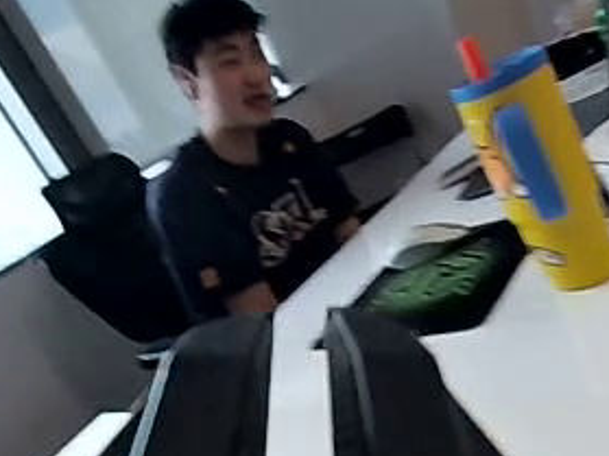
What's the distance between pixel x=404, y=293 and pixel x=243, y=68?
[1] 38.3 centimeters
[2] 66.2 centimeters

2

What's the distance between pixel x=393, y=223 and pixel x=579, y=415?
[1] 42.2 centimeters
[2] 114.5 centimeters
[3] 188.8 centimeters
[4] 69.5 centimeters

4

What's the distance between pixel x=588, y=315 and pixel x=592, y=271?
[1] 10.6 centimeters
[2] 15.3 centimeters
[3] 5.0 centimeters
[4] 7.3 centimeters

3

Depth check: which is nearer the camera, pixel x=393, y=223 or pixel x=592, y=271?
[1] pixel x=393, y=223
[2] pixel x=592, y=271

2

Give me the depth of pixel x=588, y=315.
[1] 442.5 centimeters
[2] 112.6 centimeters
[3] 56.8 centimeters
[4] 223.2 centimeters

3

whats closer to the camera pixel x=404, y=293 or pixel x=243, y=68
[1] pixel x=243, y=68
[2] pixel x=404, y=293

2

